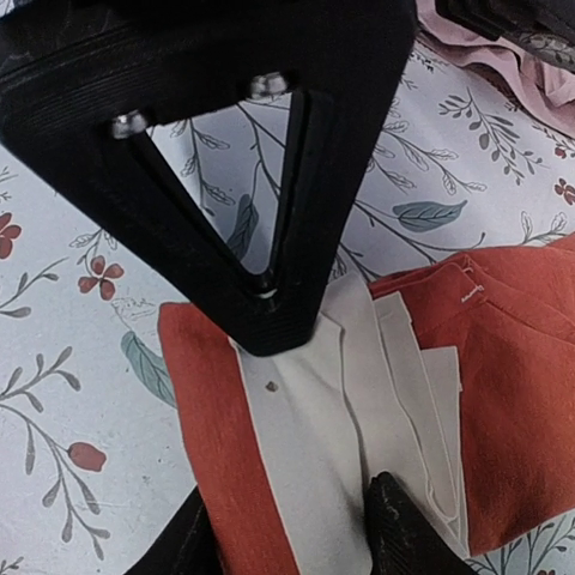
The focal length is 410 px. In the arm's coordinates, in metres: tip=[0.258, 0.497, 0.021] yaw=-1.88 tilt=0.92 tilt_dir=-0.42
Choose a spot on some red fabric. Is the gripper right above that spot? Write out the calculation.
Red fabric: at (555, 328)
Spot straight below the gripper: (294, 493)
Error right in the image: about 0.086 m
Error up in the image: about 0.041 m
Image right, in the arm's axes = (cos(yaw), sin(yaw)) = (cos(-1.88), sin(-1.88)) = (-0.304, -0.953)
Image up, in the arm's axes = (-sin(yaw), cos(yaw)) = (0.953, -0.304)
Move = error right * image right + error up * image up = 0.086 * (-0.304, -0.953) + 0.041 * (0.953, -0.304) = (0.013, -0.094) m
Goal = tip + move = (0.258, 0.497) + (0.013, -0.094) = (0.271, 0.403) m
Length of the move = sqrt(0.013^2 + (-0.094)^2) = 0.095 m
Lined up (within 0.02 m)? 0.095 >= 0.02, so no
